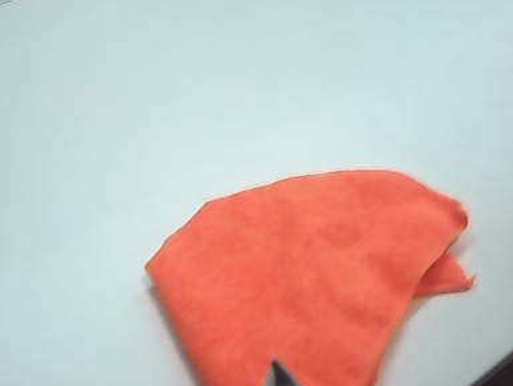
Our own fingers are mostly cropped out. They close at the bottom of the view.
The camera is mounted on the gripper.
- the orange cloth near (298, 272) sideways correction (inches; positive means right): +3
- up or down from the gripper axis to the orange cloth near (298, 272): down
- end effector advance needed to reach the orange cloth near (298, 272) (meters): 0.22
